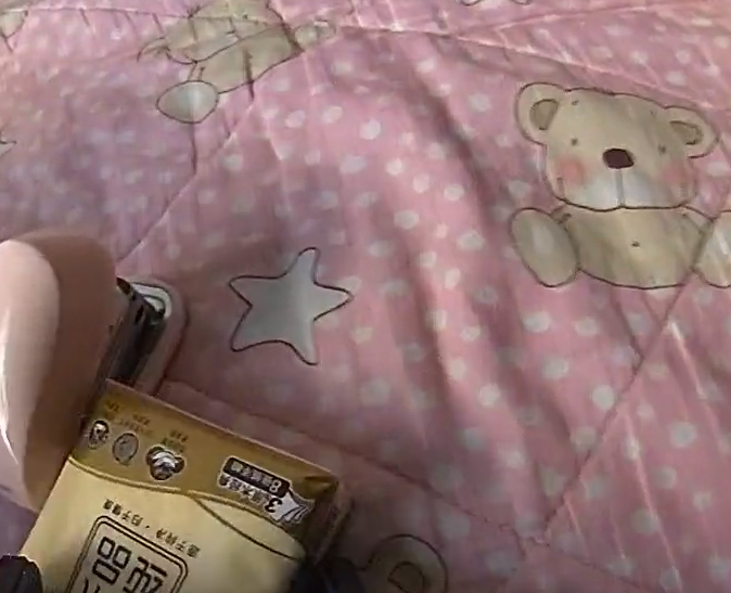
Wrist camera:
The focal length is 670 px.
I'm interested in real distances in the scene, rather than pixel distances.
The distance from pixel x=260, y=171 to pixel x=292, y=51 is 46 mm.
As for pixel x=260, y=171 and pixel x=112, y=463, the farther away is pixel x=260, y=171.
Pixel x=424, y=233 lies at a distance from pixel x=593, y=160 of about 47 mm.
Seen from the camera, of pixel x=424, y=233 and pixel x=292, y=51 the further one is pixel x=292, y=51.
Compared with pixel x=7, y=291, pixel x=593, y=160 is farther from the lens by 37 mm.
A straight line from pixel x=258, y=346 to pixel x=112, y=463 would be 45 mm long.
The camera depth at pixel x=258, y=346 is 146 mm.
